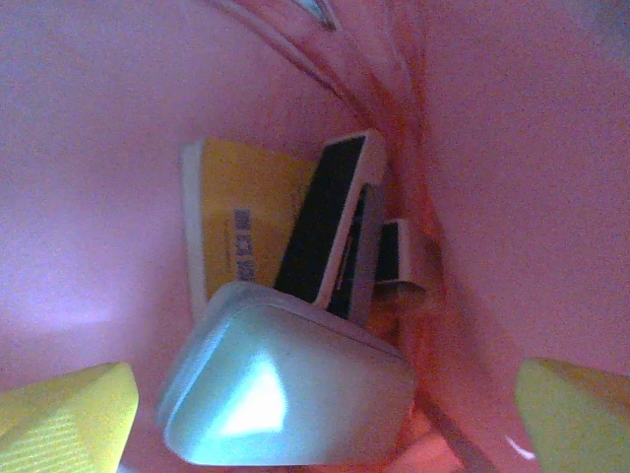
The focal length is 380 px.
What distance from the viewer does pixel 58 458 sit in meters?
0.068

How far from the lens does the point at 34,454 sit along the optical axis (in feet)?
0.207

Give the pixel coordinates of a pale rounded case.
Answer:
[285,389]

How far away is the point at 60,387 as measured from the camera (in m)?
0.077

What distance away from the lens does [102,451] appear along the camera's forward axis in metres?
0.081

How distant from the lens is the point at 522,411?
9.2 centimetres

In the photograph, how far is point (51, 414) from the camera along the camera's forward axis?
2.64 inches

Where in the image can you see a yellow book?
(231, 222)

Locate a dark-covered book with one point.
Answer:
(325, 222)

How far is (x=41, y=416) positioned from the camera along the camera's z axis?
2.60 inches

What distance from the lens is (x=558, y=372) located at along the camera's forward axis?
79 mm
